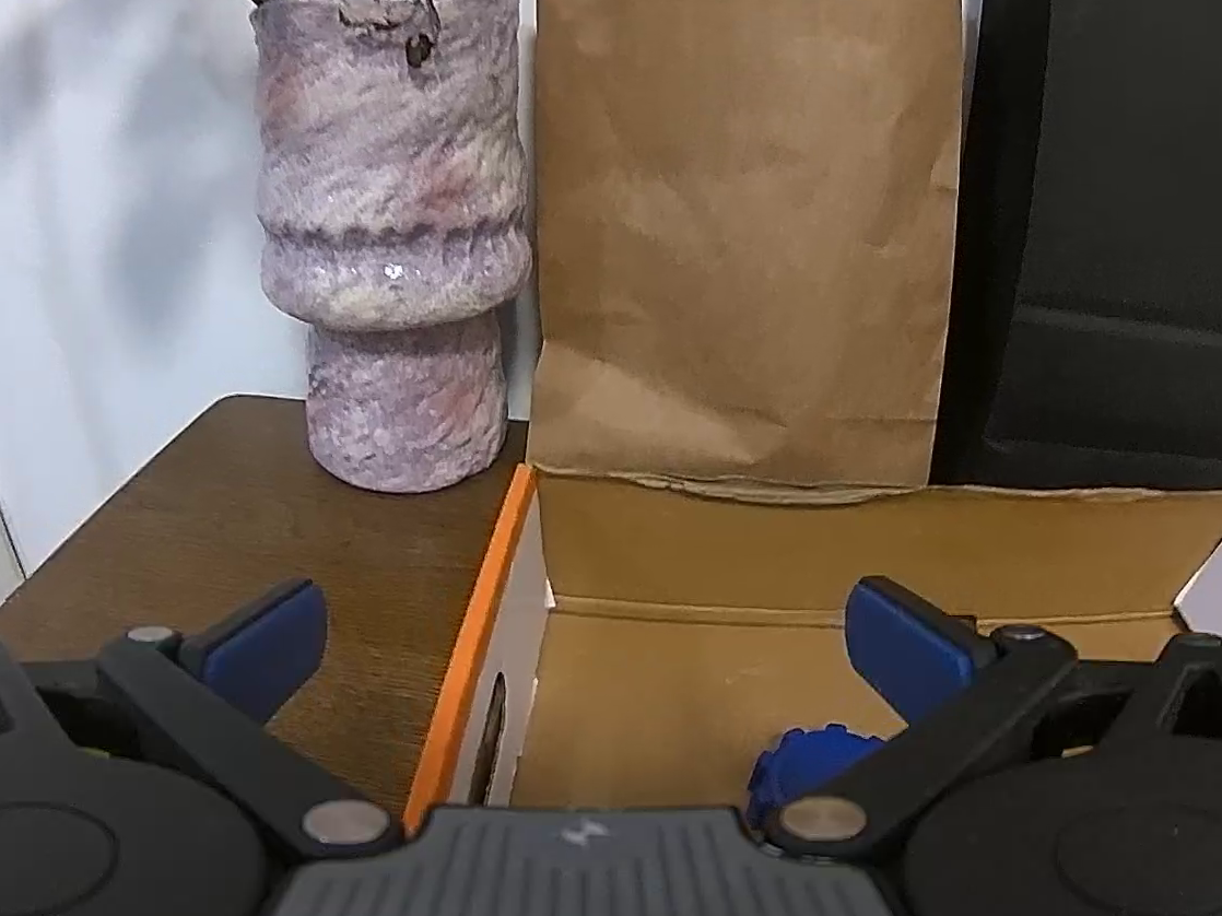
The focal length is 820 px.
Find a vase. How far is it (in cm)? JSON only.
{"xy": [388, 105], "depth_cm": 31.1}
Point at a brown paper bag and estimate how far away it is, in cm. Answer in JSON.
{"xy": [747, 125], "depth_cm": 35.2}
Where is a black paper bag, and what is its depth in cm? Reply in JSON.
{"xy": [1202, 134], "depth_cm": 26.7}
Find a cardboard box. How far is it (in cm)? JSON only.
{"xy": [644, 637], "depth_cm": 31.2}
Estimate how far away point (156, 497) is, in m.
0.389
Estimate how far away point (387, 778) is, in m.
0.246
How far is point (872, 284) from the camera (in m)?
0.360
